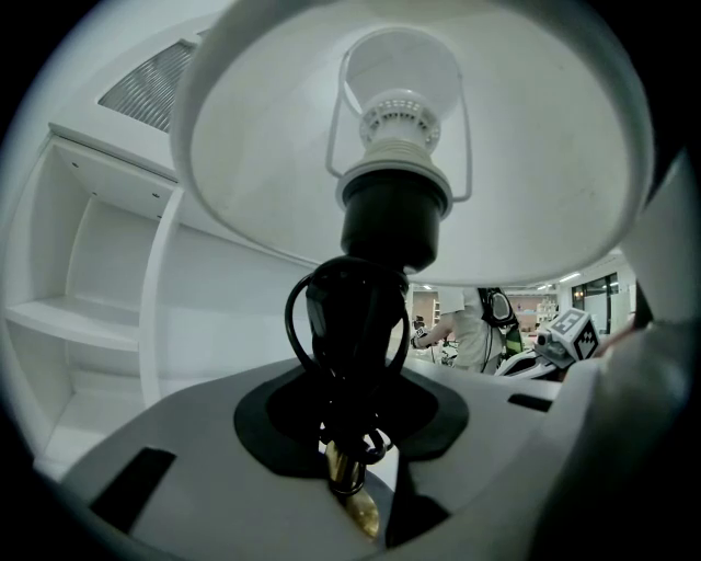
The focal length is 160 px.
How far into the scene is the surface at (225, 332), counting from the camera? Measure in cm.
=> 42 centimeters
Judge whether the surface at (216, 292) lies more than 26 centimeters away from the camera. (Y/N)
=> Y
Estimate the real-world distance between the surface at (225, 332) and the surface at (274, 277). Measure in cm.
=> 25 centimeters
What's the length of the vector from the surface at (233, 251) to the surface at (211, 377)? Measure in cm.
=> 40 centimeters
